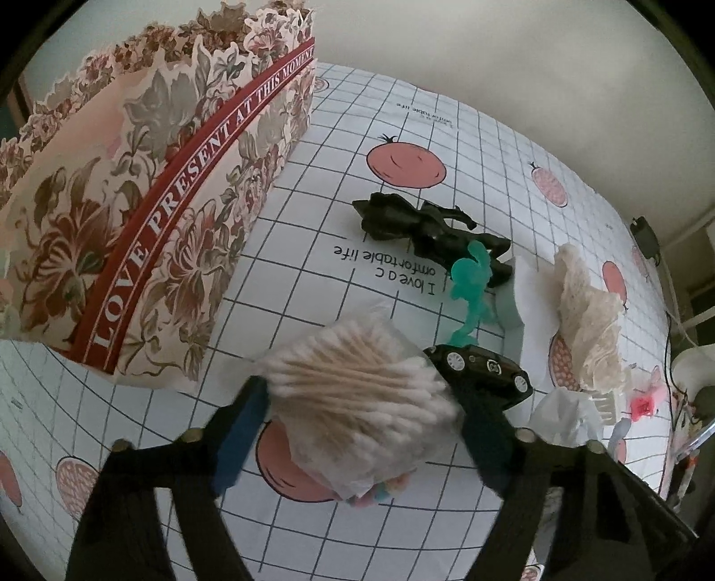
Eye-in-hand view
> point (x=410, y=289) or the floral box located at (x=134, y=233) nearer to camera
That would be the floral box located at (x=134, y=233).
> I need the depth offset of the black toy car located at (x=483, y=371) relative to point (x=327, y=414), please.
The black toy car located at (x=483, y=371) is 2 centimeters farther back.
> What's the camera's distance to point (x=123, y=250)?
Somewhere near 6 centimeters.
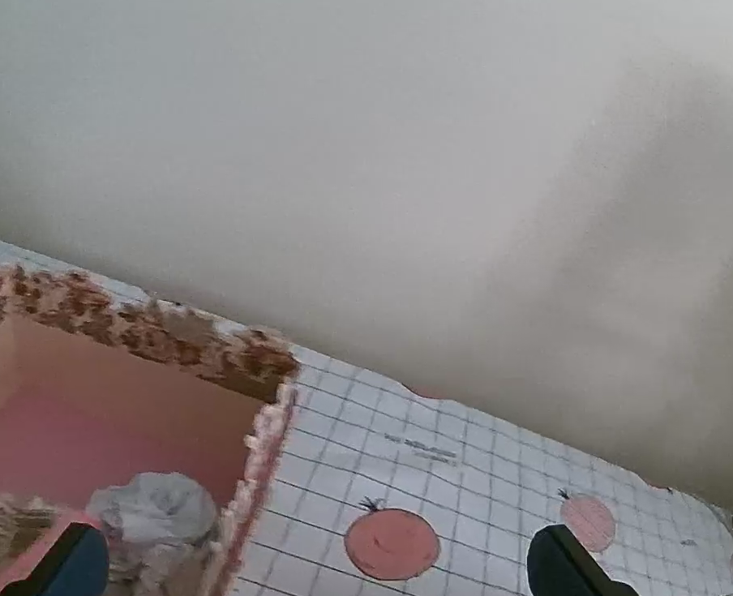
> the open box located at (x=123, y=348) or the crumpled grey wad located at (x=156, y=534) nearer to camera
That would be the crumpled grey wad.
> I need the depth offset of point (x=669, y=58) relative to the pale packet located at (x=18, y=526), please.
Point (x=669, y=58) is 17 centimeters farther back.
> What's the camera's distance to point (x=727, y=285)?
Somewhere near 44 centimeters.
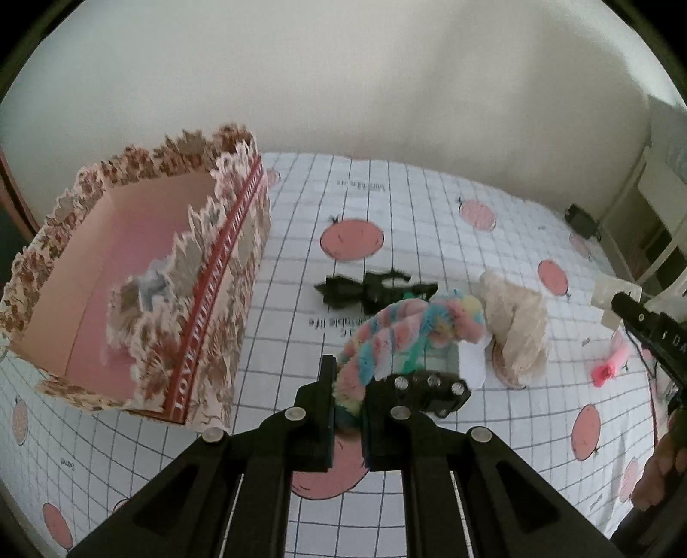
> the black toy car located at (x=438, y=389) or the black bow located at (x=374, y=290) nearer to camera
That would be the black toy car.
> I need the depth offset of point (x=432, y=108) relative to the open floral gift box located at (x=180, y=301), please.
Point (x=432, y=108) is 23 centimeters farther back.
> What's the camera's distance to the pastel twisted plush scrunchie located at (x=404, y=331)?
Somewhere near 9 centimeters.
